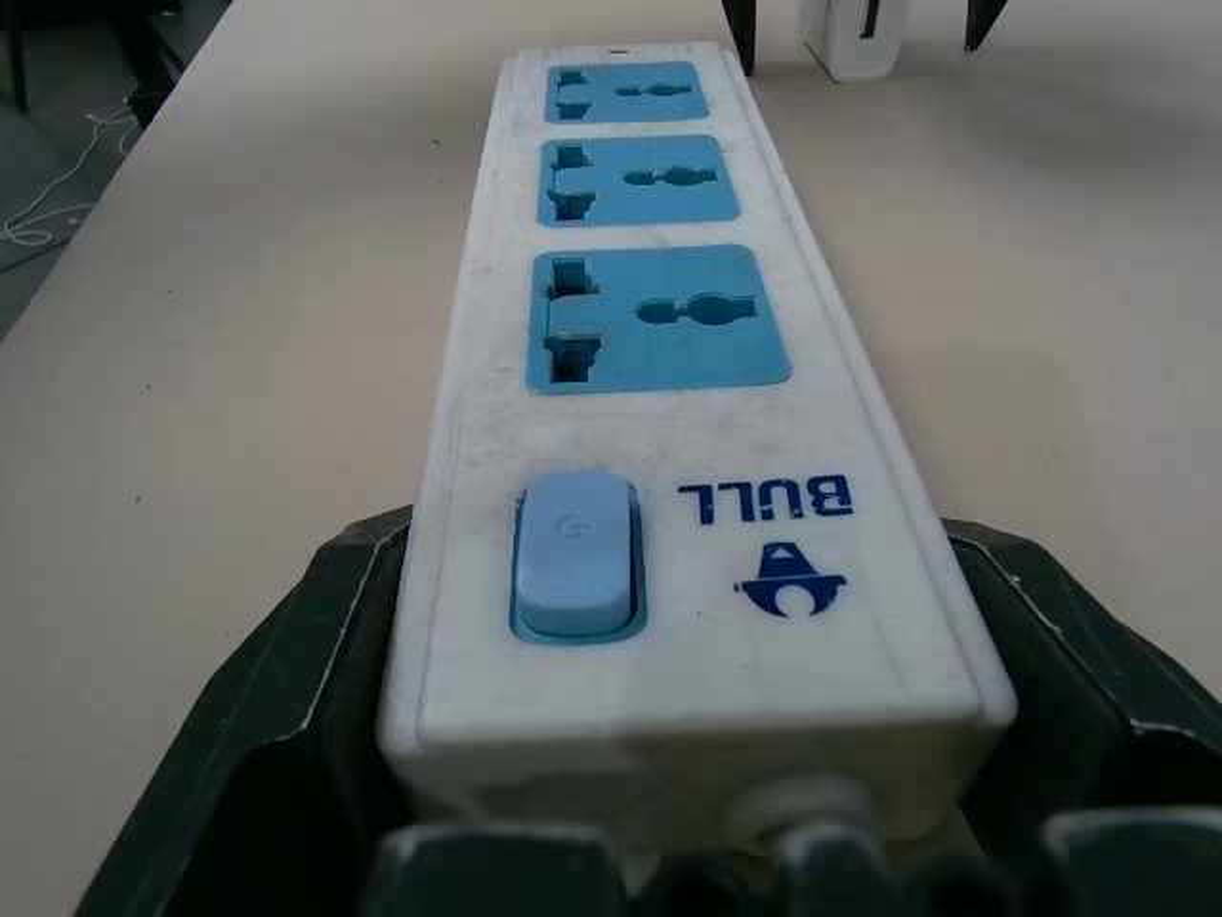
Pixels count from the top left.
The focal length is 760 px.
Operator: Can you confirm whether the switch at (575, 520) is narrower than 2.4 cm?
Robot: yes
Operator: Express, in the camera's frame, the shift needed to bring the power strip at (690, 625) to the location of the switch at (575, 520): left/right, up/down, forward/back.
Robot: left 1.0 cm, up 0.9 cm, forward 0.4 cm
